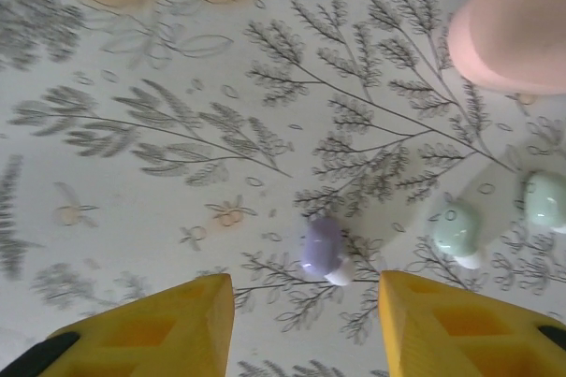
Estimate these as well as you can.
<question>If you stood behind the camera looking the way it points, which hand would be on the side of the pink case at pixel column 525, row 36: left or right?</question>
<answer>right</answer>
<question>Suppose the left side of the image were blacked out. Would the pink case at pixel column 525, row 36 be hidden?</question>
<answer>no</answer>
